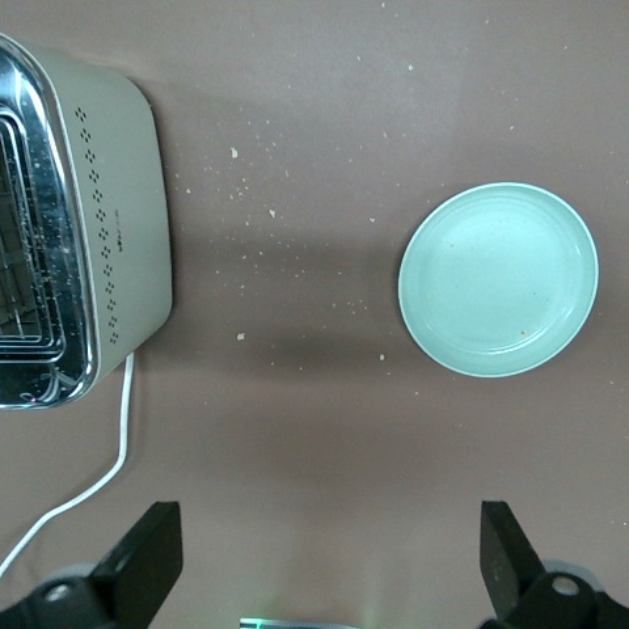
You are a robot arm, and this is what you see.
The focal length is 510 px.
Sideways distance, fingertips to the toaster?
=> 19.0 cm to the left
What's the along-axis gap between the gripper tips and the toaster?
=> approximately 17.0 cm
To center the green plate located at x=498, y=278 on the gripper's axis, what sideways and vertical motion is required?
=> 14.7 cm to the right, then 7.3 cm up
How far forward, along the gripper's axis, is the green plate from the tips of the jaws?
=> approximately 36.4 cm
